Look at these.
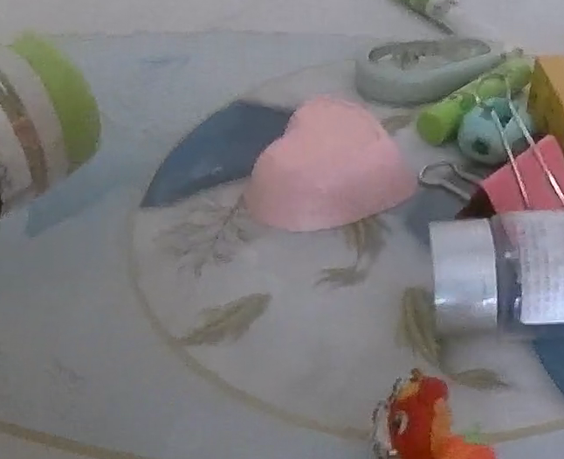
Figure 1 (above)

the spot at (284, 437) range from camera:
0.181 m
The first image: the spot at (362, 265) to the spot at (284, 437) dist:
0.074 m
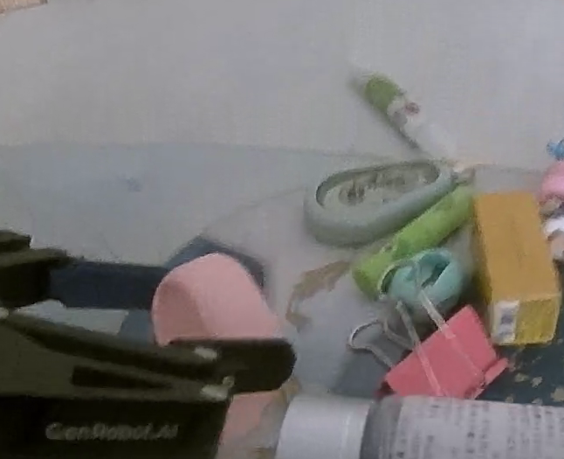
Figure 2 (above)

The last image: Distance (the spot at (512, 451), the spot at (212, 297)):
0.148 m
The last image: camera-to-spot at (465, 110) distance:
0.409 m
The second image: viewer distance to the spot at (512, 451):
0.109 m
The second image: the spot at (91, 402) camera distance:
0.141 m
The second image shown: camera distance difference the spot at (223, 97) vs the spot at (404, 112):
0.080 m
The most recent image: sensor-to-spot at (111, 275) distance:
0.246 m
